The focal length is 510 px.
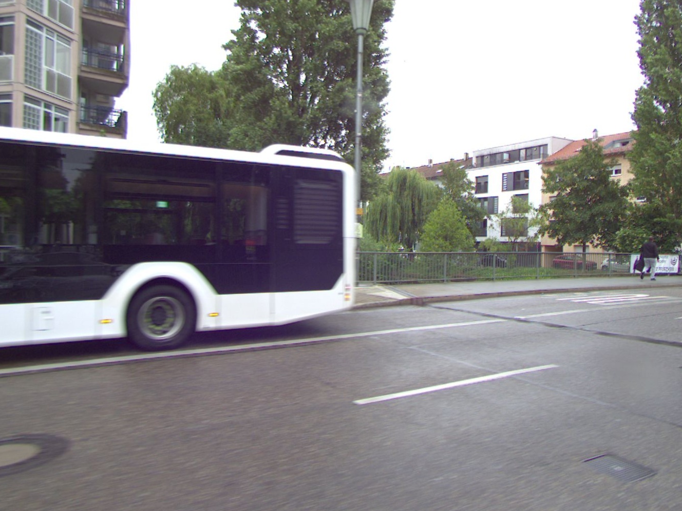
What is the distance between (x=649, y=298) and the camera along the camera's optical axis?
1292 cm

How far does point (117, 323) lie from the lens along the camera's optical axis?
686 centimetres

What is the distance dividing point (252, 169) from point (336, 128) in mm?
11741

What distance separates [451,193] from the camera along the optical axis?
58.9m

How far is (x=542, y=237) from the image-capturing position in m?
60.8

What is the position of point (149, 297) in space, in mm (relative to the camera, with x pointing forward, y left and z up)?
(7055, 2693, -563)

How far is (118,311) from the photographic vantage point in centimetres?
687

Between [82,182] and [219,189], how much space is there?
92.9 inches

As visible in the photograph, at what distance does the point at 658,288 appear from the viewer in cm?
1553

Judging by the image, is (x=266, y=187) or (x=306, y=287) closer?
(x=306, y=287)

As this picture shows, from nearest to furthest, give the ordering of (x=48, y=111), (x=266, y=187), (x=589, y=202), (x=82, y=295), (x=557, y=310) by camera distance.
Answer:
(x=82, y=295) → (x=266, y=187) → (x=557, y=310) → (x=48, y=111) → (x=589, y=202)

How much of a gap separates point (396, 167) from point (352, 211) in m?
56.0

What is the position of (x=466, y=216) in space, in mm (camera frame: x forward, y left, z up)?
(57062, -14066, 4256)

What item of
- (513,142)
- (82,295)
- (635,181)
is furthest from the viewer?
(513,142)

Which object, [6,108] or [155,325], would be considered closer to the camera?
[155,325]

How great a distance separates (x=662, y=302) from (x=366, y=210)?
813 centimetres

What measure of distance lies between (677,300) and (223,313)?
11.0m

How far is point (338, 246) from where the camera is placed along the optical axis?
344 inches

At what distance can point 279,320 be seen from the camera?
829cm

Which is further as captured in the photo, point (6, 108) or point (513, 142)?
point (513, 142)

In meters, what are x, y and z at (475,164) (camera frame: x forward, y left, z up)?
(69.75, -18.43, 12.01)

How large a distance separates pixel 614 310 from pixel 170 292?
9.02m

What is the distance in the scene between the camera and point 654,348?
718cm
